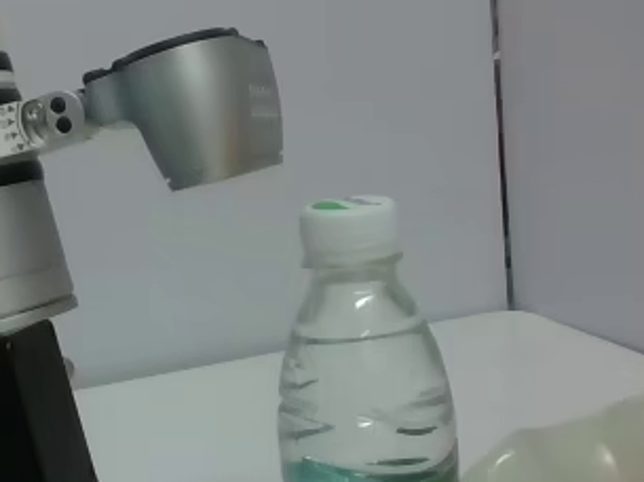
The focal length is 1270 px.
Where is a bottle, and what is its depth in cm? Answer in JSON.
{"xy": [368, 409], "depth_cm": 41.7}
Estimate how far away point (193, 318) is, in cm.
90.2
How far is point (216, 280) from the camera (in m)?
0.900
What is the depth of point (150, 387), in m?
0.866
